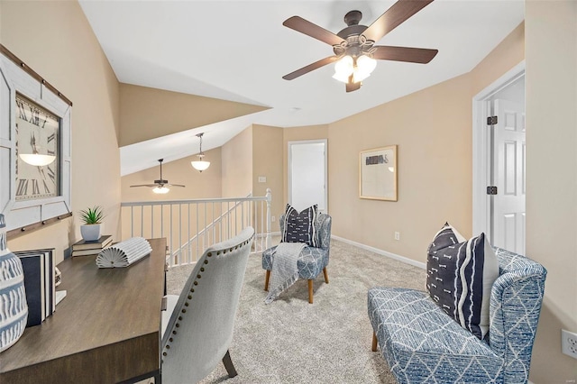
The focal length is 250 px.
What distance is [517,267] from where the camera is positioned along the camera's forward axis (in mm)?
1134

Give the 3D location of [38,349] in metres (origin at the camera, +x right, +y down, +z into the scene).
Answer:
(-0.64, 0.40, 0.64)

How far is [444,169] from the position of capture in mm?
2992

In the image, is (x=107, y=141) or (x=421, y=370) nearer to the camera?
(x=421, y=370)

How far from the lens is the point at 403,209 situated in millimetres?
3484

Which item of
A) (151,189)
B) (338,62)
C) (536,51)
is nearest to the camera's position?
(536,51)

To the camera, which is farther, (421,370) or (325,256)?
(325,256)

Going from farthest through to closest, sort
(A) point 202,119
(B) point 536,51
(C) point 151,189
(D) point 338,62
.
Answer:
(C) point 151,189 > (A) point 202,119 > (D) point 338,62 > (B) point 536,51

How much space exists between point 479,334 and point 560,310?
445 millimetres

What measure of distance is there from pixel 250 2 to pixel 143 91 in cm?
197

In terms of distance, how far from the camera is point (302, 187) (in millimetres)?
5719

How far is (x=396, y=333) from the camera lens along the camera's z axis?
123cm

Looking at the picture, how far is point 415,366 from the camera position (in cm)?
112

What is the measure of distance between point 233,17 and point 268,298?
2312 millimetres

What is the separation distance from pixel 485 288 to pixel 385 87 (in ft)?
8.54

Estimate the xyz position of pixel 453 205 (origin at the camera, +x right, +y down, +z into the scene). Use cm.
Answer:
(193, 16, 289)

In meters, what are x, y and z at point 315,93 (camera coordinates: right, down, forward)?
(0.36, -1.30, 3.28)

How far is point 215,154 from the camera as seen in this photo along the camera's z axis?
21.5 ft

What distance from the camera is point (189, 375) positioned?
3.23ft

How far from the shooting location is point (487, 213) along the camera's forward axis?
8.55 ft

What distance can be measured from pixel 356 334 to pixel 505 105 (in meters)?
2.71

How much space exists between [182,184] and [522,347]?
6.24 m

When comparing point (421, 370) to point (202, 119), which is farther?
point (202, 119)
